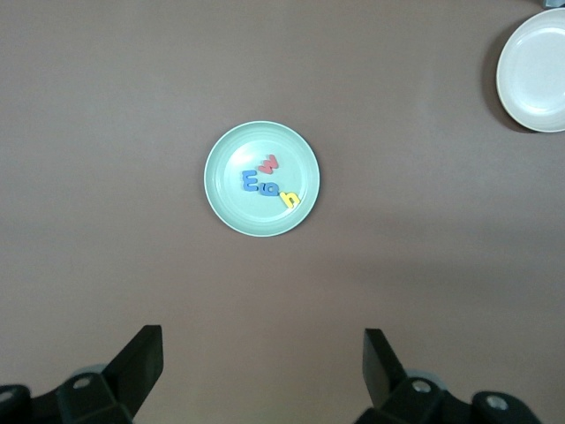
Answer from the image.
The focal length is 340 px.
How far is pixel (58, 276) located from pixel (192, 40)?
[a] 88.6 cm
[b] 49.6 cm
b
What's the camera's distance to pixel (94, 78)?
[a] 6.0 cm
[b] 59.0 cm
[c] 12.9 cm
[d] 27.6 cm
b
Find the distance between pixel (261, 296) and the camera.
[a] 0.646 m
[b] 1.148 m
a
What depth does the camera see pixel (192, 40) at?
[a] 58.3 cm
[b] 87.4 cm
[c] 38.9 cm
a
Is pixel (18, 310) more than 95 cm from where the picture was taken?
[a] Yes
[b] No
b
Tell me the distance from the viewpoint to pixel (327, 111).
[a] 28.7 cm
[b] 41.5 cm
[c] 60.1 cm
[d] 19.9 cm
c
